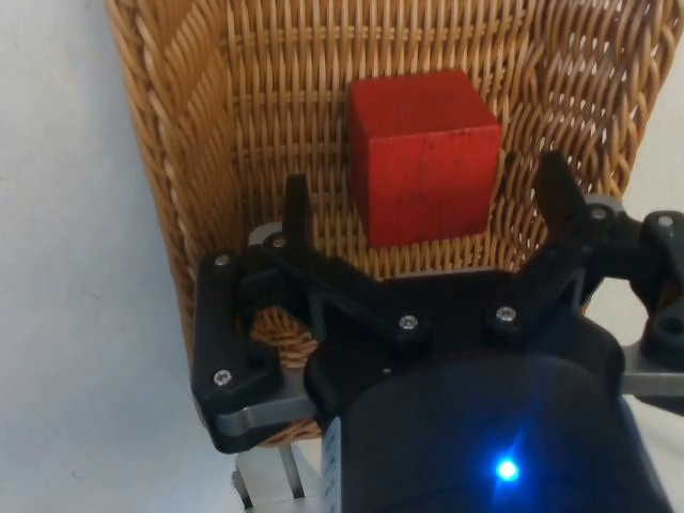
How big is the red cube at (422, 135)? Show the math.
Actual size ≈ 6.7 cm
Endpoints: (416, 75), (435, 239)
Apparent size = √((435 - 416)² + (239 - 75)²) = 165 px
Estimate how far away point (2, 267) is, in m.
0.322
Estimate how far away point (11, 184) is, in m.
0.294
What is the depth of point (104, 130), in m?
0.283
